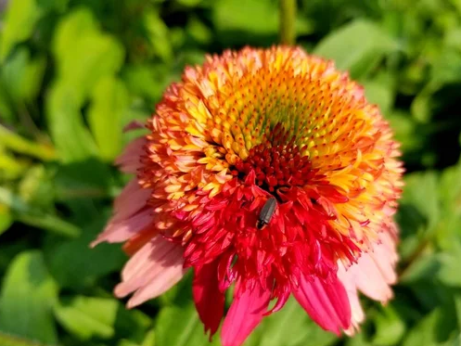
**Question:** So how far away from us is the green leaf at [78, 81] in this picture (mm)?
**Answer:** 231 mm

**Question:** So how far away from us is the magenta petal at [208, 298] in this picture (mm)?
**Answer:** 143 mm

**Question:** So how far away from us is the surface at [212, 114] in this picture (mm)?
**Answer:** 145 mm

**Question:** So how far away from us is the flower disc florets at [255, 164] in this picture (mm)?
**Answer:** 144 mm

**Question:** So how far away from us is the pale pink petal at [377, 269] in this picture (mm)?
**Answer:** 151 mm

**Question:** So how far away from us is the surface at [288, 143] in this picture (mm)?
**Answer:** 146 mm

